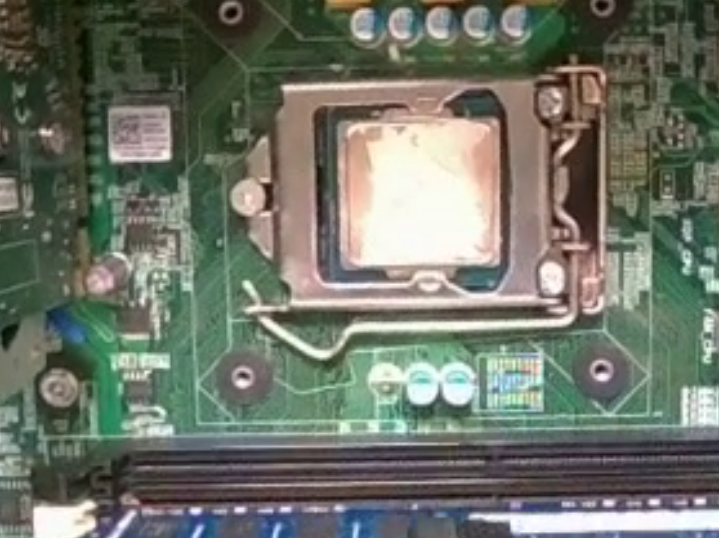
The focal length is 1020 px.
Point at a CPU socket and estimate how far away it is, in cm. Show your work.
Location: (418, 199)
Opposite edges: (247, 224), (602, 200)
Span in the image = sqrt((602 - 247)^2 + (224 - 200)^2) = 356 px
Real span: about 7.3 cm
Depth = focal length * real span / span in the image = 1020 * 7.3 / 356 = 20.9 cm
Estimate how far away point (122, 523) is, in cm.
20.7
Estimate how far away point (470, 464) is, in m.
0.211
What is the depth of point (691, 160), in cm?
20.9
